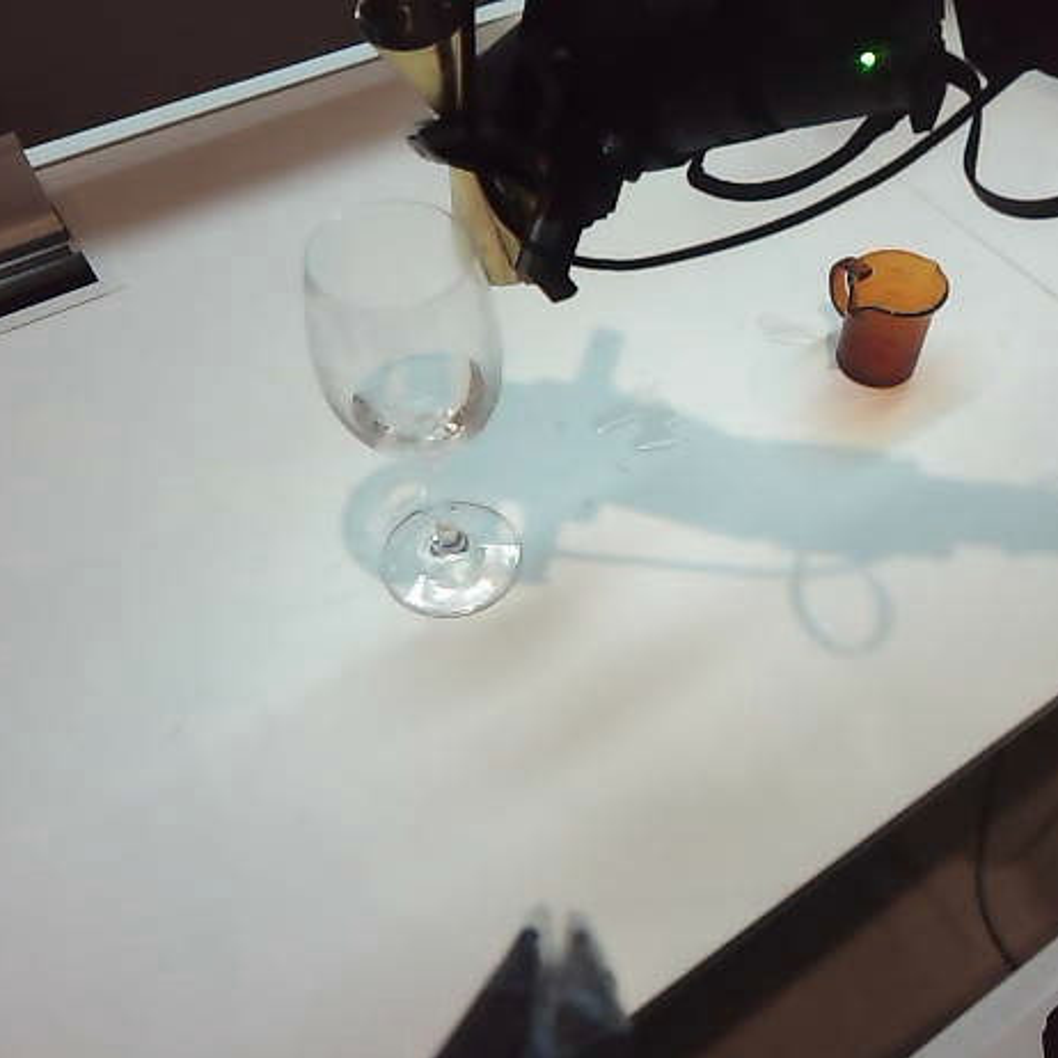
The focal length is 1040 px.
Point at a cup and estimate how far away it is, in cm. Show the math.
Position in the image: (887, 291)
Edge pixels: (888, 250), (888, 385)
Size in pixels = 385 - 250 = 135 px
Real size ≈ 8.0 cm
Depth = focal length · real size / size in pixels = 1040 · 8.0 / 135 = 61.6 cm
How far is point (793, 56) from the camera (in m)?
0.323
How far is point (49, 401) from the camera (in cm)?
61.6
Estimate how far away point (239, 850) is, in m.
0.467
